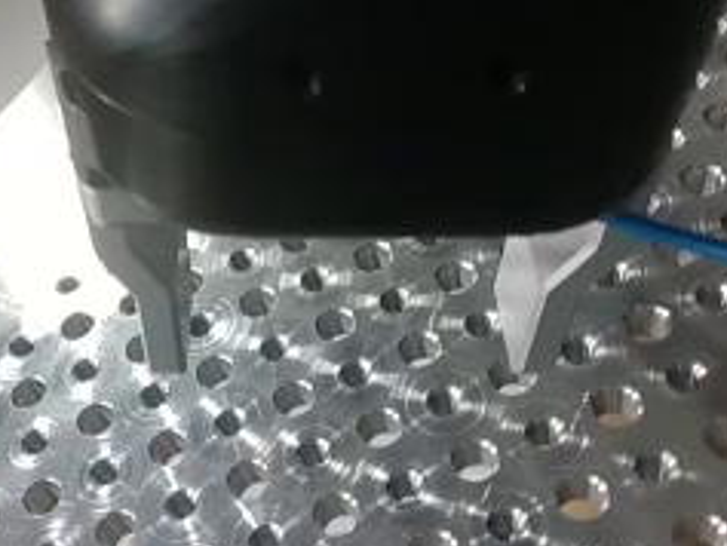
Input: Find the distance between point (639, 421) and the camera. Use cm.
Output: 18.0 cm.
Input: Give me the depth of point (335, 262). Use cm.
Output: That's 21.8 cm.
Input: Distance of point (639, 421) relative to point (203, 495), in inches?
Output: I'd say 3.4 in.
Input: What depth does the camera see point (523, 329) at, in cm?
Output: Estimated at 16.3 cm.
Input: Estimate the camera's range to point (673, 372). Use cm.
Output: Somewhere near 18.6 cm.
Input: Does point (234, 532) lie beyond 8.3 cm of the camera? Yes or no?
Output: yes
